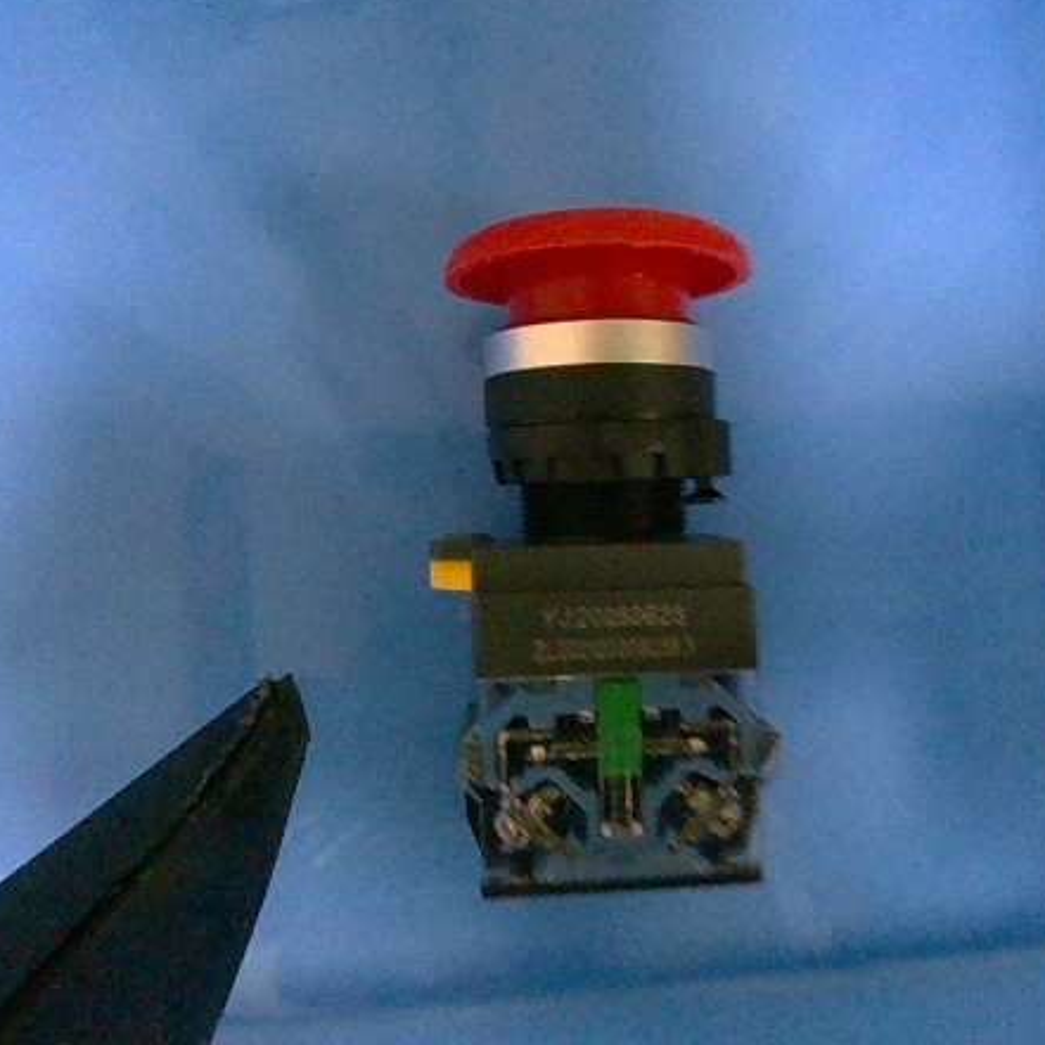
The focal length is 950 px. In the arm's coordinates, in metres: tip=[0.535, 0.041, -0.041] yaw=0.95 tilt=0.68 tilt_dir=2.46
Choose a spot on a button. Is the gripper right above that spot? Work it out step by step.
Button: pixel (605, 595)
Where the gripper would land: (657, 685)
Offset right in the image ≈ -0.006 m
Offset up in the image ≈ 0.010 m
Image right, in the arm's axes = (cos(yaw), sin(yaw)) = (cos(0.95), sin(0.95)) = (0.582, 0.813)
Image up, in the arm's axes = (-sin(yaw), cos(yaw)) = (-0.813, 0.582)
Move = offset right · image right + offset up · image up = -0.006 · (0.582, 0.813) + 0.010 · (-0.813, 0.582) = (-0.012, 0.001) m
Target = tip + move = (0.535, 0.041) + (-0.012, 0.001) = (0.523, 0.042) m
Distance to move = √((-0.012)² + 0.001²) = 0.012 m
Lined up (within 0.02 m)? 0.012 < 0.02, so yes
